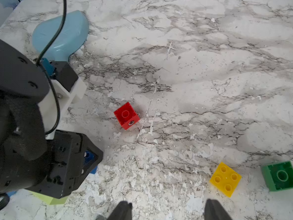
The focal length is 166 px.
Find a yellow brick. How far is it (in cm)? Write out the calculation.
Position in the image: (226, 179)
Edges: (218, 190), (232, 169)
Size in pixels = sqrt((232 - 218)^2 + (190 - 169)^2) = 25 px
Real size ≈ 3.3 cm
Depth = focal length * real size / size in pixels = 166 * 3.3 / 25 = 21.9 cm
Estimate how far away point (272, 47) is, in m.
0.317
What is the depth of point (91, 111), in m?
0.326
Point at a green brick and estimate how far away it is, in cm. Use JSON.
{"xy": [281, 175], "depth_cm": 22.2}
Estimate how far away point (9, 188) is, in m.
0.145
